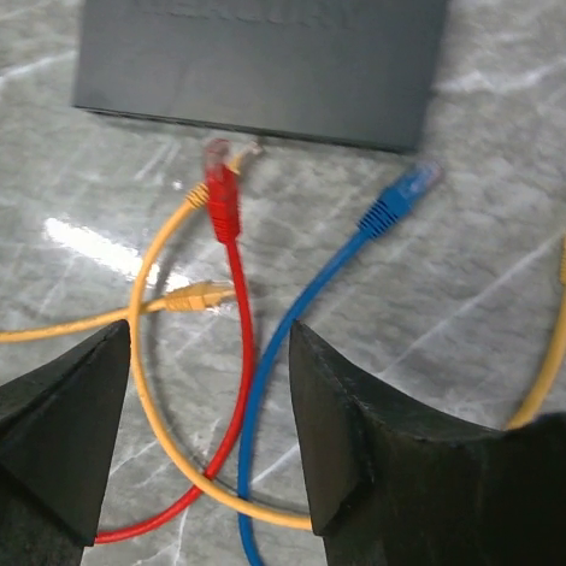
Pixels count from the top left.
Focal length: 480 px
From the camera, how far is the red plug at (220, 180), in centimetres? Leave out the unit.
18.1

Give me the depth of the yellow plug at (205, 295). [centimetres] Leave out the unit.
23.4

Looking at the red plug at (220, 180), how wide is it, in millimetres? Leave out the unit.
12

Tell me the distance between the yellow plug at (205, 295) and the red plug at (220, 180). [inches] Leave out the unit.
2.8

